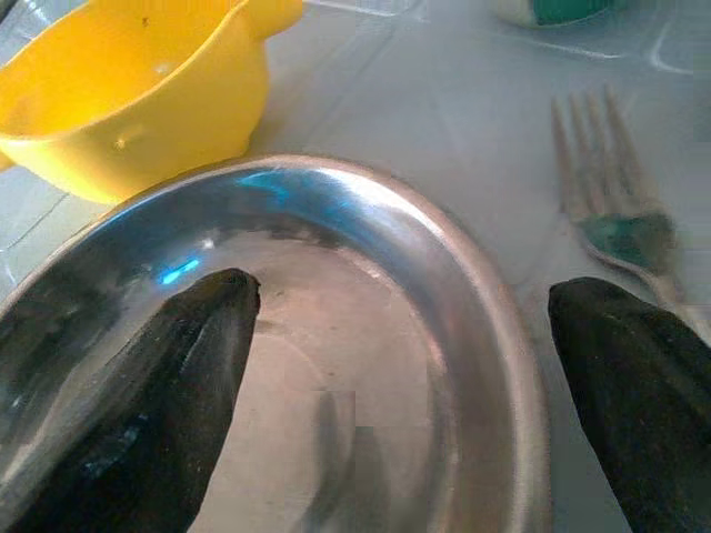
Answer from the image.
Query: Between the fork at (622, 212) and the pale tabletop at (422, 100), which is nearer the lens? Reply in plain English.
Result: That would be the fork.
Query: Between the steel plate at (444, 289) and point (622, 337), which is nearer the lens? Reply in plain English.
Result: That would be point (622, 337).
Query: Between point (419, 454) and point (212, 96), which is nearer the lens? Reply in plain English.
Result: That would be point (419, 454).
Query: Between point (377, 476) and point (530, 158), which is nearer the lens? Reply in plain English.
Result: That would be point (377, 476).
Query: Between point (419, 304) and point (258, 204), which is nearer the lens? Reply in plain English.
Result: That would be point (419, 304).
